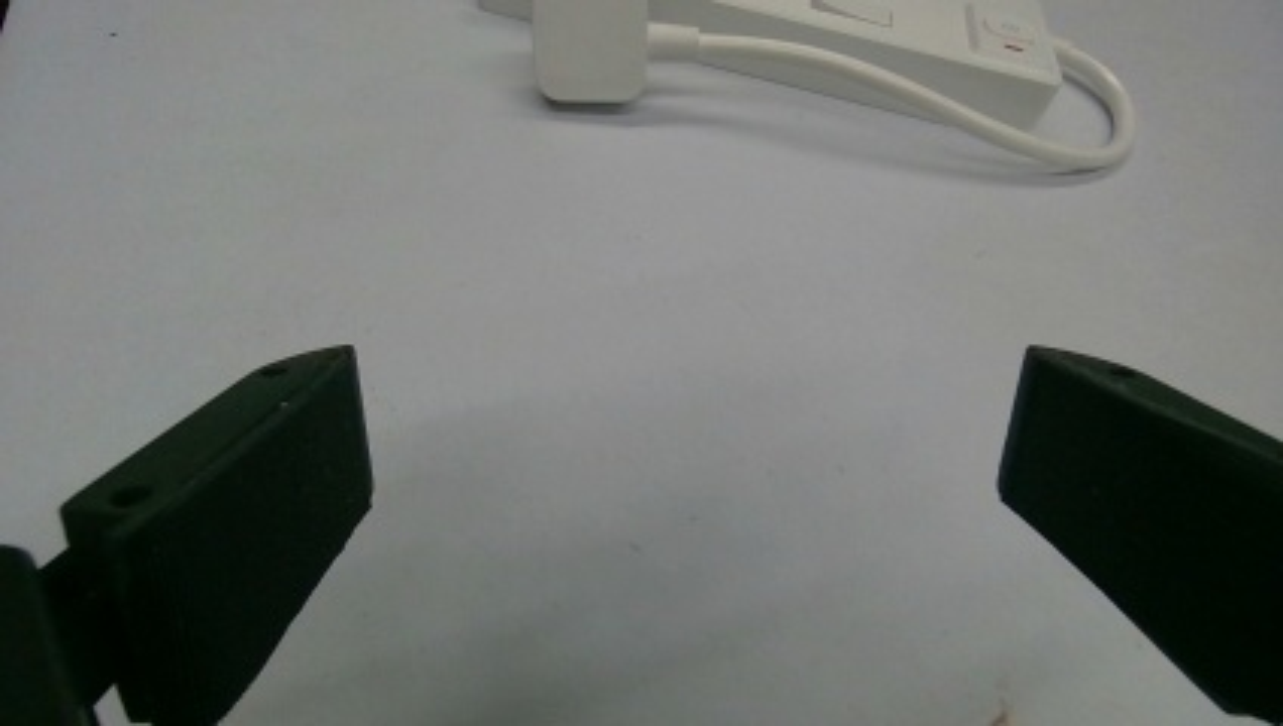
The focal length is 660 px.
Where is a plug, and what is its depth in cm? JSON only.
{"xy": [591, 31], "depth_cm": 20.3}
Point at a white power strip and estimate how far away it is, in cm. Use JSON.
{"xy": [969, 46], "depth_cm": 23.2}
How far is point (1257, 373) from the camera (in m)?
0.191
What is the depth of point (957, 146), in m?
0.237
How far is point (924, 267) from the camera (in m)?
0.198
